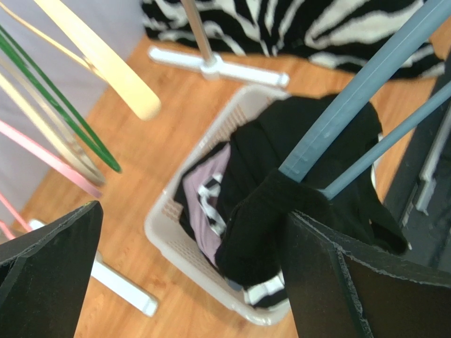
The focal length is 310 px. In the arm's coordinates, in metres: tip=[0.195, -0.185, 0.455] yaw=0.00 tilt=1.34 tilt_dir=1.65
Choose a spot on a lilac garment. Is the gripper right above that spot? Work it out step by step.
Lilac garment: pixel (213, 168)
Where the gripper would land: (272, 290)
Error right in the picture ≈ -0.061 m
Error up in the picture ≈ 0.171 m
Picture right, in the arm's axes = (cos(yaw), sin(yaw)) = (cos(0.00), sin(0.00)) = (1.000, 0.000)
Picture up, in the arm's axes = (-sin(yaw), cos(yaw)) = (0.000, 1.000)
Move = error right * picture right + error up * picture up = -0.061 * (1.000, 0.000) + 0.171 * (0.000, 1.000) = (-0.061, 0.171) m
New position = tip + move = (0.195, -0.185) + (-0.061, 0.171) = (0.134, -0.014) m
Length of the move = sqrt((-0.061)^2 + 0.171^2) = 0.182 m
Lined up (within 0.02 m)? 0.182 >= 0.02, so no
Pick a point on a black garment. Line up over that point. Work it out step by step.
Black garment: pixel (265, 139)
Where the gripper would land: (272, 290)
Error right in the picture ≈ 0.030 m (measured parallel to the ground, though from here the point appears left of the landing spot)
Error up in the picture ≈ 0.153 m
Picture right, in the arm's axes = (cos(yaw), sin(yaw)) = (cos(0.00), sin(0.00)) = (1.000, 0.000)
Picture up, in the arm's axes = (-sin(yaw), cos(yaw)) = (0.000, 1.000)
Move = error right * picture right + error up * picture up = 0.030 * (1.000, 0.000) + 0.153 * (0.000, 1.000) = (0.030, 0.153) m
New position = tip + move = (0.195, -0.185) + (0.030, 0.153) = (0.225, -0.032) m
Length of the move = sqrt(0.030^2 + 0.153^2) = 0.156 m
Lined up already (within 0.02 m)? 0.156 >= 0.02, so no
